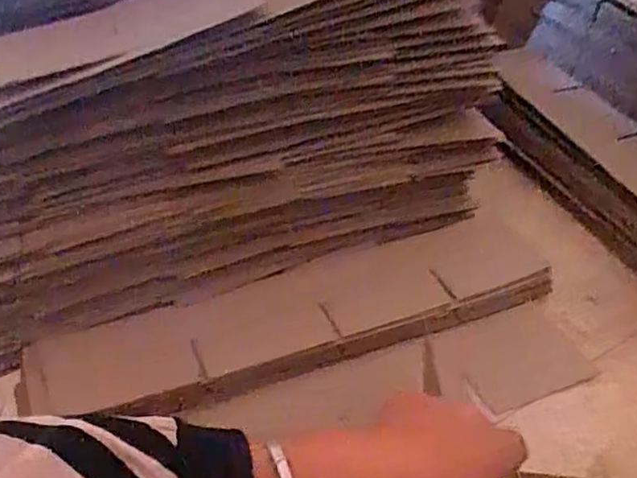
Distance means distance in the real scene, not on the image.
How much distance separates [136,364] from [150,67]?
0.278 metres

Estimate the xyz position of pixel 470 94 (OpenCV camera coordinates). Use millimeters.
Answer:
(159, -153, 694)

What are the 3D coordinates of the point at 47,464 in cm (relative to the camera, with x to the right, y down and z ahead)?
(-12.2, 10.1, 27.9)

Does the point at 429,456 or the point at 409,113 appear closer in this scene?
the point at 429,456

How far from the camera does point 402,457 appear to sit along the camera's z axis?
346 mm

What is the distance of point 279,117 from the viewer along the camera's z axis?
589 mm

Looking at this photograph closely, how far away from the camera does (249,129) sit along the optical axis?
58.0 centimetres

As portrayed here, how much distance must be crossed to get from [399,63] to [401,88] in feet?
0.081

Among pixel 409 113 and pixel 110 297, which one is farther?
pixel 409 113

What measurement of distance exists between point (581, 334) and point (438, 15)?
1.140ft

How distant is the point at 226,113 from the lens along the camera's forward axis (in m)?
0.564

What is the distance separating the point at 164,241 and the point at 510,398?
33.8cm

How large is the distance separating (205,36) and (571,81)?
595 millimetres

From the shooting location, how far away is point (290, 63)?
1.891 ft

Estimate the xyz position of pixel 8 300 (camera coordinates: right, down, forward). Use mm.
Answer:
(-265, 52, 530)

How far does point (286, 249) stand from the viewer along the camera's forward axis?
25.00 inches

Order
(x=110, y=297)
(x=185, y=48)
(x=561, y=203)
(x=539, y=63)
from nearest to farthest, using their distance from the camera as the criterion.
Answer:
1. (x=185, y=48)
2. (x=110, y=297)
3. (x=561, y=203)
4. (x=539, y=63)

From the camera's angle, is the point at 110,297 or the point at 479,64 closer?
the point at 110,297

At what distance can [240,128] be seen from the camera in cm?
57.4

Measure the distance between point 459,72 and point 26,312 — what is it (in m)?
0.485

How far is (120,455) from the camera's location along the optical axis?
293 mm

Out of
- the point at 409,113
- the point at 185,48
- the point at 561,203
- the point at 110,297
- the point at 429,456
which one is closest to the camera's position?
the point at 429,456

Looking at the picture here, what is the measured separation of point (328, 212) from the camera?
64.5 cm
